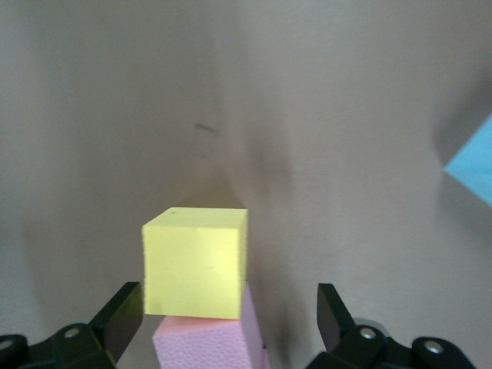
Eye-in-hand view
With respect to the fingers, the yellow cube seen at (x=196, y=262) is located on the left.
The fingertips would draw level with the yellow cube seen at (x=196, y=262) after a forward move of 2.5 centimeters.
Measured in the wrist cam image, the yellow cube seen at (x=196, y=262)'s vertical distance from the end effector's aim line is 1.3 centimeters up.
